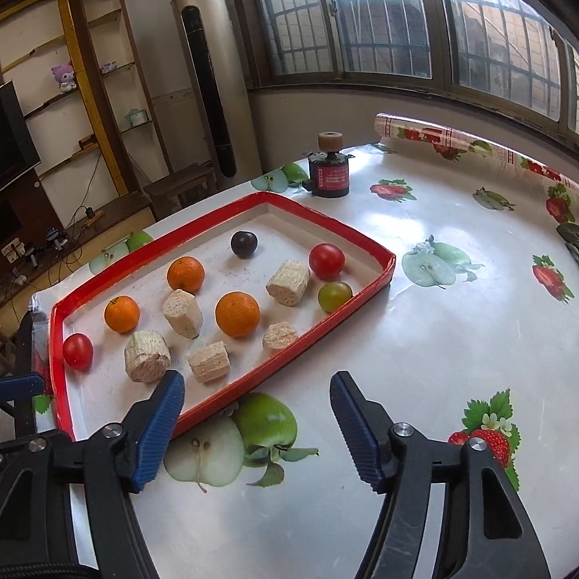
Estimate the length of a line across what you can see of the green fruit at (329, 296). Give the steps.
Physical size ≈ 2.7 cm
Edges: (319, 304), (347, 284)
Apparent size = √((347 − 319)² + (304 − 284)²) = 34 px
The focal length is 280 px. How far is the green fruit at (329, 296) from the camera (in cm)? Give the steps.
Distance from the camera = focal length × physical size ÷ apparent size = 280 × 2.7 ÷ 34 = 22.2 cm
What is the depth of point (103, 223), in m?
1.578
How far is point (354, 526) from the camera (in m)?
0.113
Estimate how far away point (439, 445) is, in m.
0.065
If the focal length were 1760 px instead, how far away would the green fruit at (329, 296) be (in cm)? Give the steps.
Distance from the camera = focal length × physical size ÷ apparent size = 1760 × 2.7 ÷ 34 = 139.8 cm
